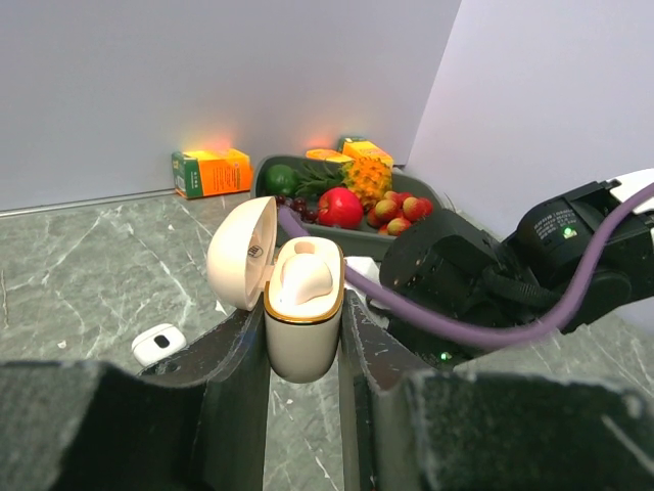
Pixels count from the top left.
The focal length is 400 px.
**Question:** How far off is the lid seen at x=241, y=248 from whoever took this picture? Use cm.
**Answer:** 10.4 centimetres.

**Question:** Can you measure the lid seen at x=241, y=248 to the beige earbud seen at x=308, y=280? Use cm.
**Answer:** 2.0 centimetres.

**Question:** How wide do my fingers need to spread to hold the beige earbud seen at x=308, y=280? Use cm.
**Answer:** 1.4 centimetres.

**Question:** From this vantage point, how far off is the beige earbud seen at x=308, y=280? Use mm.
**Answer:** 110 millimetres.

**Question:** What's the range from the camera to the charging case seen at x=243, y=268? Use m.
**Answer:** 0.102 metres.

